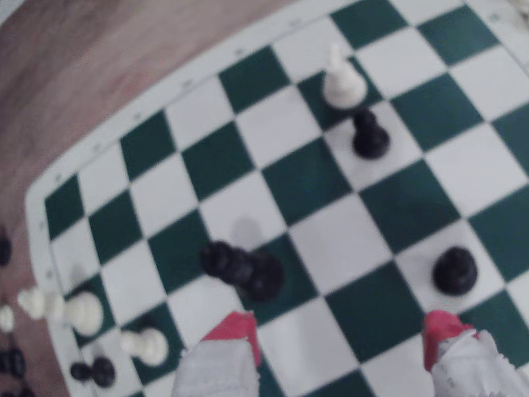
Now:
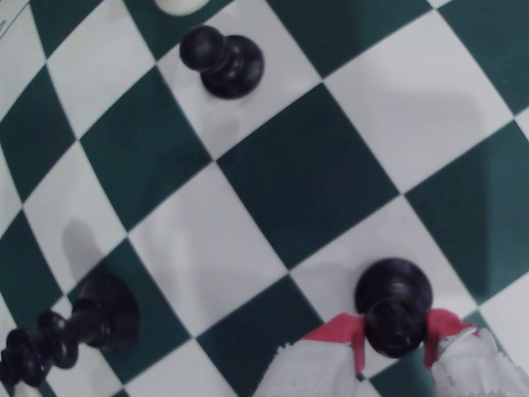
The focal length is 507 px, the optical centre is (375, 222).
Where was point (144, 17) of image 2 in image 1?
[316, 106]
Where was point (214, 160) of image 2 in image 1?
[355, 191]
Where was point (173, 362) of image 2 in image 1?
[302, 314]
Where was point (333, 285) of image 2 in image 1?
[421, 267]
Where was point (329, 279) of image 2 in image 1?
[418, 263]
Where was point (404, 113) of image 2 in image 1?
[467, 176]
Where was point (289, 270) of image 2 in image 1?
[394, 255]
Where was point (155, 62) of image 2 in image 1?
[322, 133]
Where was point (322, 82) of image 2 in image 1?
[423, 157]
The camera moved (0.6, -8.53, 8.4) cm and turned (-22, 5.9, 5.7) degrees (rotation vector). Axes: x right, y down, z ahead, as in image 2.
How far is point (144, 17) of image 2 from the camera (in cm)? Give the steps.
In image 1: (316, 106)
Lens distortion: too large to triangulate
Depth by eye ≈ 13.4 cm
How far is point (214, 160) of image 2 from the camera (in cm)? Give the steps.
In image 1: (355, 191)
Lens distortion: too large to triangulate
Depth by eye ≈ 13.6 cm
